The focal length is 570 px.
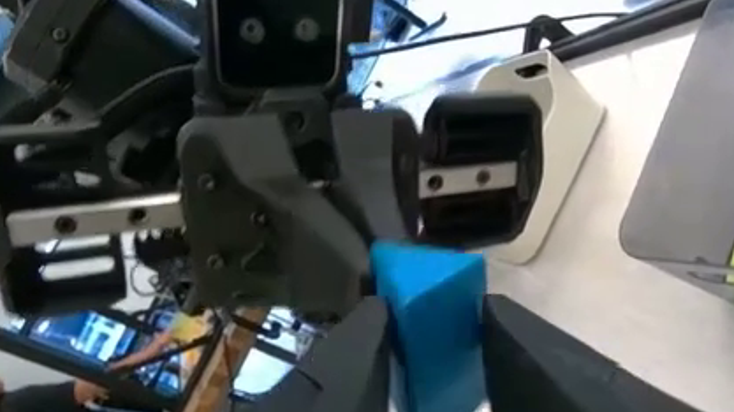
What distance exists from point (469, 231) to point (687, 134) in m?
0.201

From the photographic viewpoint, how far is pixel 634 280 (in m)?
0.408

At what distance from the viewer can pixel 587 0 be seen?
2.581 m

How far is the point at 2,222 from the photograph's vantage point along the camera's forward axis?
0.538 feet

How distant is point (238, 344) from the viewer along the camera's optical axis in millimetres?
1648

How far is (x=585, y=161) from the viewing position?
53.3 centimetres

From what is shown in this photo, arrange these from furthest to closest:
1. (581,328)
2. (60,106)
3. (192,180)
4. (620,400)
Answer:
(581,328), (60,106), (192,180), (620,400)

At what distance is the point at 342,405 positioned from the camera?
65 millimetres

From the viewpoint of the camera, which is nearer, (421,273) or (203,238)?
(421,273)

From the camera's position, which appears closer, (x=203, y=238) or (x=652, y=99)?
(x=203, y=238)

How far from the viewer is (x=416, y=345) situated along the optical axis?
0.098m

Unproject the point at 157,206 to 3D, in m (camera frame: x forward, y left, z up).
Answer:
(0.173, 0.062, 0.000)

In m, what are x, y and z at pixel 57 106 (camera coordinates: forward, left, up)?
(0.229, 0.119, 0.038)

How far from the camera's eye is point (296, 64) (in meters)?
0.195

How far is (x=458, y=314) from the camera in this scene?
102 millimetres

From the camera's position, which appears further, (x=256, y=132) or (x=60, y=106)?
(x=60, y=106)

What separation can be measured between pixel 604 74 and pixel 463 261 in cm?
53.9

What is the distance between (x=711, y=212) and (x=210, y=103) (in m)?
0.304

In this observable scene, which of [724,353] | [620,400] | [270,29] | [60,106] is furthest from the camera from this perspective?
[724,353]

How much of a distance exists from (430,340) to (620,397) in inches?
1.53

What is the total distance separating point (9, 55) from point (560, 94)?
0.428m

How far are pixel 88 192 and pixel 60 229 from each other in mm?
15

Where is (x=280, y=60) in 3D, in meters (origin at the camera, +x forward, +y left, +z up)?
(0.193, 0.028, 0.048)
